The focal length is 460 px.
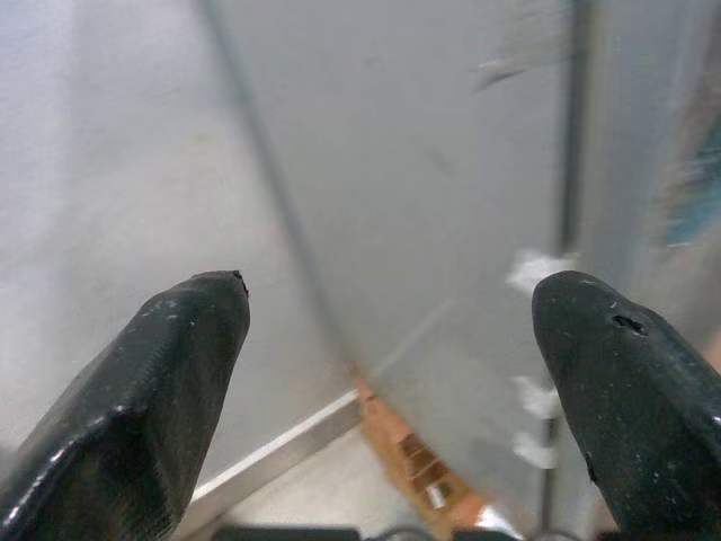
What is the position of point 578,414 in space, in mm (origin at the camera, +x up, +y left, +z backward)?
(-27, -40, -85)

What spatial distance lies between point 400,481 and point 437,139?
738 millimetres

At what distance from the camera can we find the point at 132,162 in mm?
549

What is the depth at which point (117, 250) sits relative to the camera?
58.3 centimetres

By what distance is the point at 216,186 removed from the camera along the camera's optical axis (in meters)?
0.610

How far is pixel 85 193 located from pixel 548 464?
0.576 m

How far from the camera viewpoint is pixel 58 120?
496mm

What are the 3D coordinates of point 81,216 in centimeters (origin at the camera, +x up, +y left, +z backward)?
(6.4, 33.7, -54.7)

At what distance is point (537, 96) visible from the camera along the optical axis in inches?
8.54

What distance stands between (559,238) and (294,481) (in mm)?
816

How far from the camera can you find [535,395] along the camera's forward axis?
1.175ft

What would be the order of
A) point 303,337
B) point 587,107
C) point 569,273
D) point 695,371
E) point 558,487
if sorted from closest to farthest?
point 695,371 → point 569,273 → point 587,107 → point 558,487 → point 303,337

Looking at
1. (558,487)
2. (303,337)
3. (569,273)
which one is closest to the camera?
(569,273)

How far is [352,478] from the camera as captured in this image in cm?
88.3

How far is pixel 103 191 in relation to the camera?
0.546 m

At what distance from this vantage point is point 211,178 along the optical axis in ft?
1.974

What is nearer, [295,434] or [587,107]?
[587,107]

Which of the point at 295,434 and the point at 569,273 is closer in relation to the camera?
the point at 569,273

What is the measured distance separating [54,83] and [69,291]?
0.803 feet

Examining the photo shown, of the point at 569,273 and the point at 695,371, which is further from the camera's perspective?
the point at 569,273

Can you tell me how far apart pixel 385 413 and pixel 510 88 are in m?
0.683

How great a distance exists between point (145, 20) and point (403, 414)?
0.635 meters

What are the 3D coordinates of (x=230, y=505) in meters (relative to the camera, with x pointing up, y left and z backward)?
(-0.444, 0.252, -0.864)
